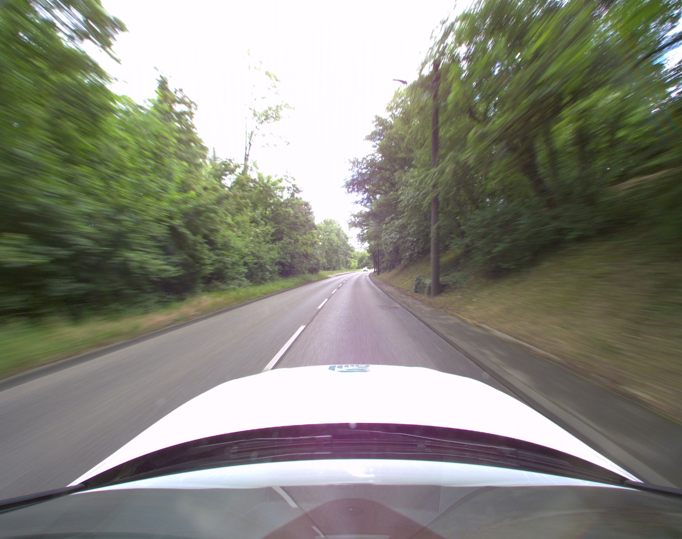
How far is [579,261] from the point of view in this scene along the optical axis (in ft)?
20.0

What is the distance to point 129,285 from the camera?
23.5 feet

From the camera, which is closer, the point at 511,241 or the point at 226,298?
the point at 511,241

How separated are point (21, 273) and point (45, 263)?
1.41 feet

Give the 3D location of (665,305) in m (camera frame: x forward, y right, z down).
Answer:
(3.87, 4.85, 0.56)

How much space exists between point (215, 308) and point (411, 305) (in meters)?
7.20

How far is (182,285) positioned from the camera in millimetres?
10247

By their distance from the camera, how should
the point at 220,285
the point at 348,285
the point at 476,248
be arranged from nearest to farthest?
1. the point at 476,248
2. the point at 220,285
3. the point at 348,285

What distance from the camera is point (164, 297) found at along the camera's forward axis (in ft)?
34.0

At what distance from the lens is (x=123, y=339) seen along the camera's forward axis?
17.5 ft

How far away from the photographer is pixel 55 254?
16.5 feet

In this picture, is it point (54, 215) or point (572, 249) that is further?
point (572, 249)

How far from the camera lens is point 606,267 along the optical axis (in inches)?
210

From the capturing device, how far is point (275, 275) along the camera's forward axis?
65.3 feet

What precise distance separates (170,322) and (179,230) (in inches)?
120

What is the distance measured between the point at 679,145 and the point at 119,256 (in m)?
10.8

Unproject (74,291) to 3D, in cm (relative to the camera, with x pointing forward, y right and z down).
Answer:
(583, -620, 54)

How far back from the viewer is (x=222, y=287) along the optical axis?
39.5 feet

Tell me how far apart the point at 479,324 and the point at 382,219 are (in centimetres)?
2140

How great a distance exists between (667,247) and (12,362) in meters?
10.9

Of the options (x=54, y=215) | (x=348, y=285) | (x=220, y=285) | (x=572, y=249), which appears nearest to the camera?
(x=54, y=215)

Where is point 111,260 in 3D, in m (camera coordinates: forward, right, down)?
(6.29, -5.77, -0.19)

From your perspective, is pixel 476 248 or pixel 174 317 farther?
pixel 476 248
